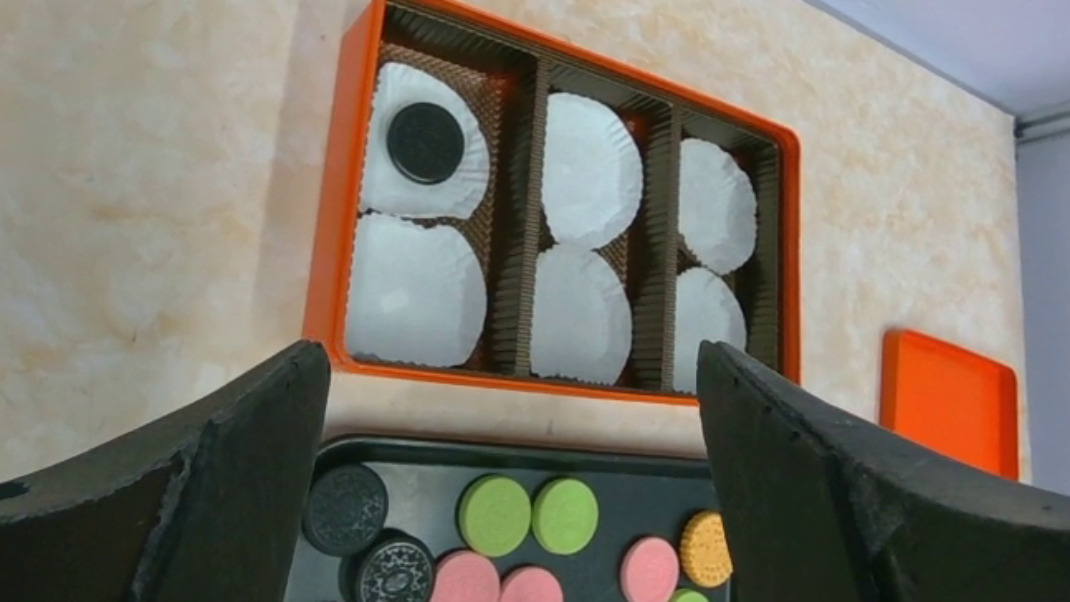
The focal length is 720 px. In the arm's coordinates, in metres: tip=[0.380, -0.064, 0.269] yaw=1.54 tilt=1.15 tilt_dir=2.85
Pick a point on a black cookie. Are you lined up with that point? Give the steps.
Black cookie: pixel (425, 143)
Going straight down, the gripper lands at: (257, 392)
Offset right in the picture ≈ 0.078 m
Offset up in the picture ≈ 0.143 m
Picture right, in the arm's axes = (cos(yaw), sin(yaw)) = (cos(1.54), sin(1.54)) = (0.031, 1.000)
Picture up, in the arm's axes = (-sin(yaw), cos(yaw)) = (-1.000, 0.031)
Move = offset right · picture right + offset up · picture up = 0.078 · (0.031, 1.000) + 0.143 · (-1.000, 0.031) = (-0.141, 0.082) m
Target = tip + move = (0.380, -0.064) + (-0.141, 0.082) = (0.239, 0.018) m
Length of the move = √((-0.141)² + 0.082²) = 0.163 m
Lined up (within 0.02 m)? 0.163 ≥ 0.02, so no
